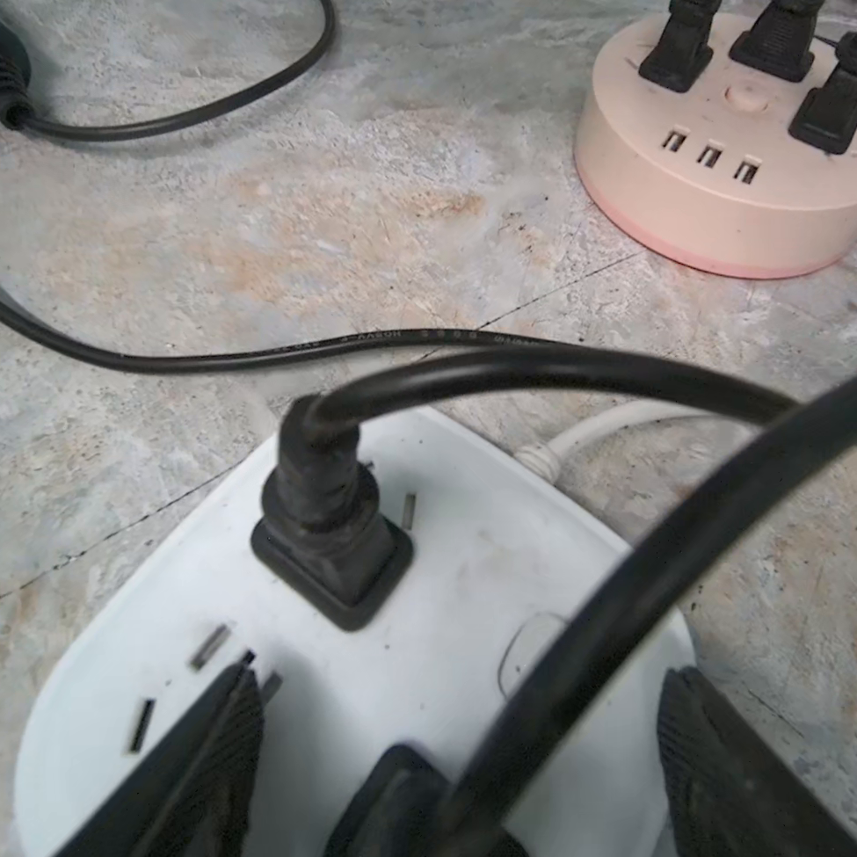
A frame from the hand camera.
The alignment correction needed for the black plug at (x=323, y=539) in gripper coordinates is 2.1 cm to the left and 2.1 cm up.
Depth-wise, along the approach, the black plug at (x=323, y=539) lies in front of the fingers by 1.2 cm.
